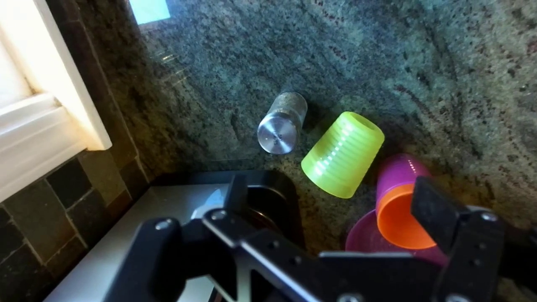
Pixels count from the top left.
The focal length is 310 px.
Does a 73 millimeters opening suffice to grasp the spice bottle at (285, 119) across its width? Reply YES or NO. YES
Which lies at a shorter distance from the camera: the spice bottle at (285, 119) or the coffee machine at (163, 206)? the spice bottle
